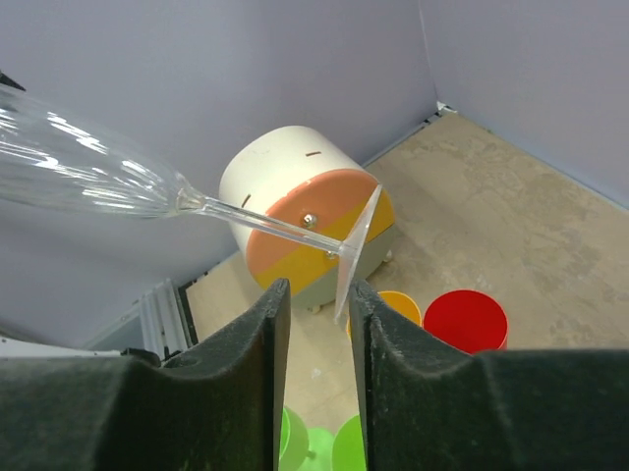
Need depth of pixel [436, 130] from the camera.
[A] 82 centimetres [B] 117 centimetres
A
Check: pixel [105, 334] nearer than 55 centimetres to camera?
[A] Yes [B] No
B
Depth estimate for pixel [228, 28], please.
[A] 62 centimetres [B] 30 centimetres [C] 129 centimetres
A
